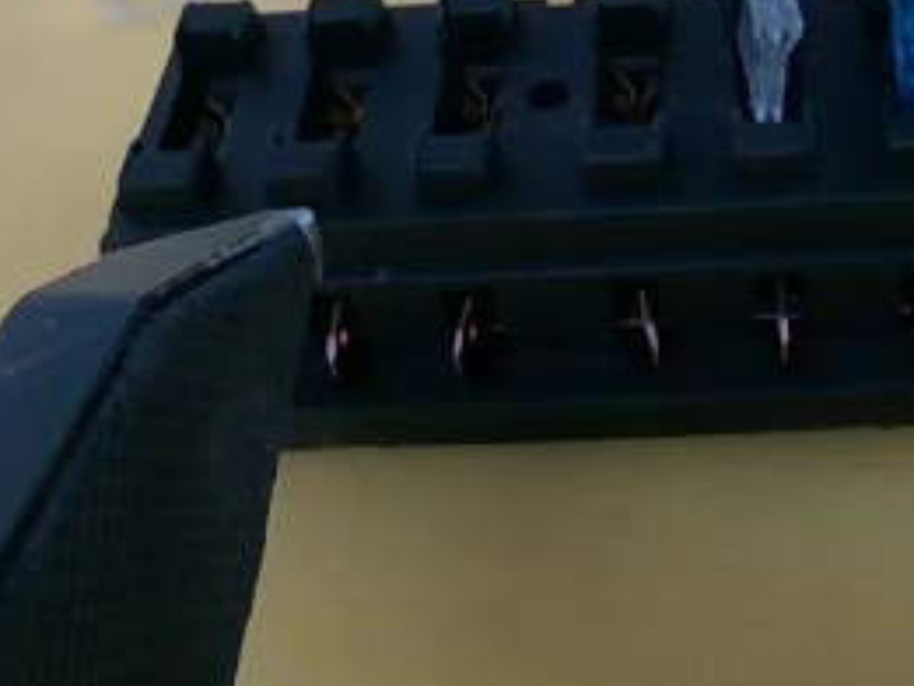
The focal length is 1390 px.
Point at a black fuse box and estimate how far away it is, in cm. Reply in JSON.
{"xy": [576, 246], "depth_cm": 13.7}
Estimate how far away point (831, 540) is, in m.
0.136
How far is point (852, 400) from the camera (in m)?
0.138
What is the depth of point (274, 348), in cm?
9.5
